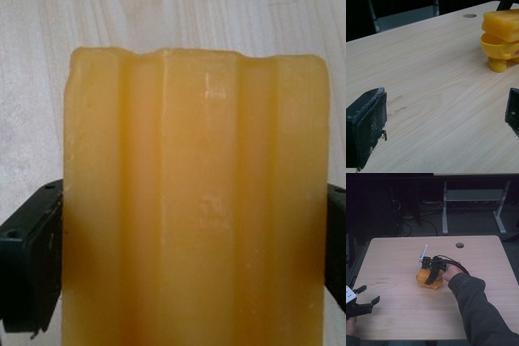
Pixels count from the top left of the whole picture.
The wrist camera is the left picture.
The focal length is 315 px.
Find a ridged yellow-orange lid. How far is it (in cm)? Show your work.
Position in the image: (197, 201)
Endpoints: (65, 196), (325, 199)
Apparent size = √((325 − 65)² + (199 − 196)²) = 260 px
True size ≈ 6.5 cm
Distance = focal length × true size / apparent size = 315 × 6.5 / 260 = 7.9 cm
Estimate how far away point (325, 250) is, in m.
0.08
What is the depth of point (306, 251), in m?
0.08
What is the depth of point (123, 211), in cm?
7.7
